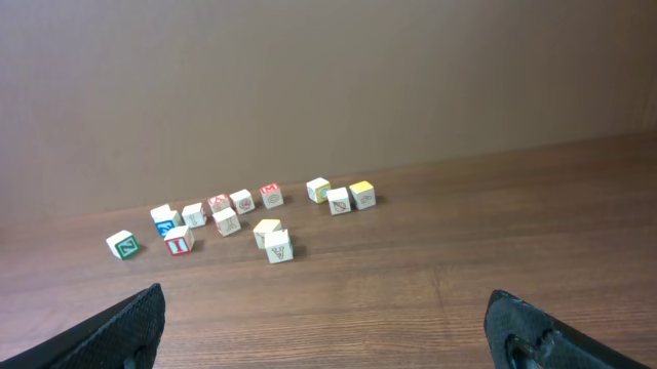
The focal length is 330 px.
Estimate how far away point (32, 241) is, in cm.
63.3
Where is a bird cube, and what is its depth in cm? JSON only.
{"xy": [121, 242], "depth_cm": 50.9}
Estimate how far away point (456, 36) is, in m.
0.52
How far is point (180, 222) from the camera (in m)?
0.56
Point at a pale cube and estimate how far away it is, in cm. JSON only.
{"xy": [277, 239], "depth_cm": 42.8}
